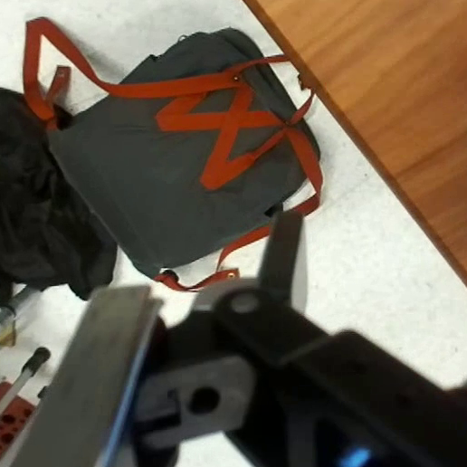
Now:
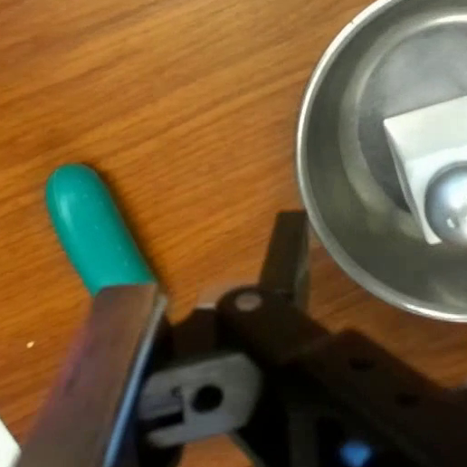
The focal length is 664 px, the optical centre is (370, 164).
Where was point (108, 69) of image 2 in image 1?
out of view
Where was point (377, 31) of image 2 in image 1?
out of view
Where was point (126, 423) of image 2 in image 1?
on the gripper
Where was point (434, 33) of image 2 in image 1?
out of view
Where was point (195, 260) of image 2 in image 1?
out of view
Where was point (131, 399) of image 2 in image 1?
on the gripper
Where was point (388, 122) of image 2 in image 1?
out of view
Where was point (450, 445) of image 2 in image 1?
on the gripper
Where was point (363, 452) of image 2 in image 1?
on the gripper
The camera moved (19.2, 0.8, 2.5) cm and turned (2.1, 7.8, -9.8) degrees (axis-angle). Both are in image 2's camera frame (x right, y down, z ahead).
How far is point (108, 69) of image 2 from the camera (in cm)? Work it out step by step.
Match in image 1: out of view, so can't triangulate
Depth by eye ≈ 26.1 cm
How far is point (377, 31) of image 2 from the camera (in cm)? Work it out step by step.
Match in image 1: out of view, so can't triangulate
Depth by eye ≈ 22.4 cm
